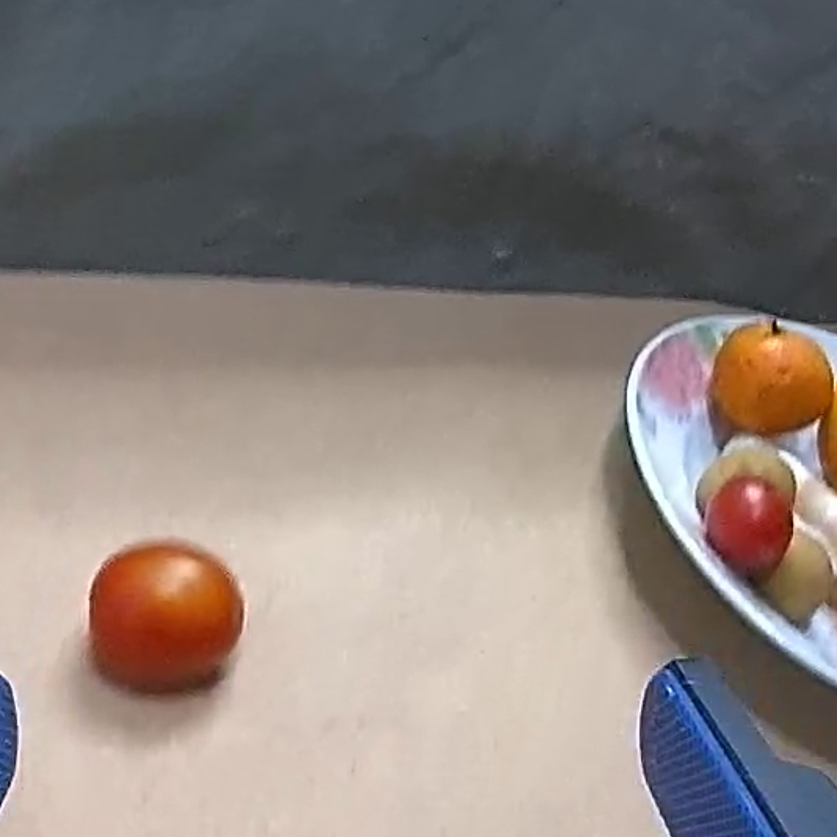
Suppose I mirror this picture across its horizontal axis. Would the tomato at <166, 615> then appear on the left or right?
left

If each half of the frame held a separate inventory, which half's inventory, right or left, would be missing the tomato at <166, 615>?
right

